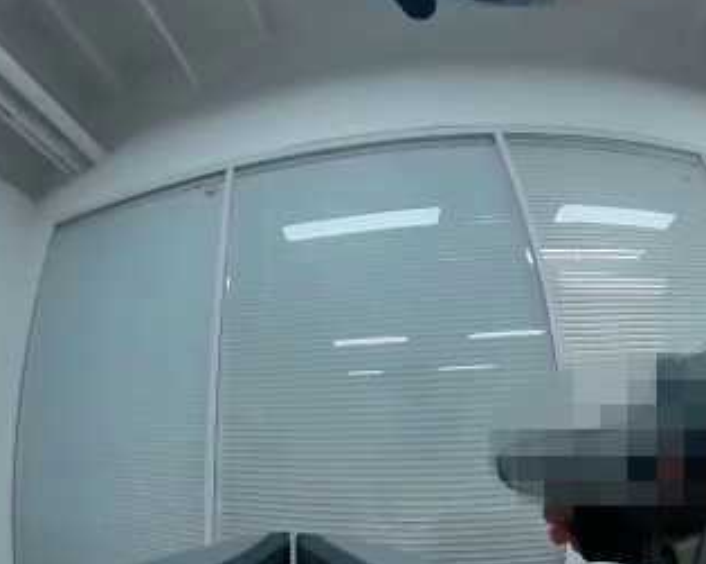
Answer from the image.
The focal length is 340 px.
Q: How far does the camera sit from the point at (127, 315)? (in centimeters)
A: It's about 126 cm away.
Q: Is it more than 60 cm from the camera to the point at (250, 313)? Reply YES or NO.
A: YES
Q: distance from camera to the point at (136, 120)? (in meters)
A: Depth: 1.87 m.
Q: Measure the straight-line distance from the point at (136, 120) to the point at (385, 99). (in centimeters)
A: Around 151 cm, point to point.
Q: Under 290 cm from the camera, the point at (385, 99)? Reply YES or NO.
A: YES
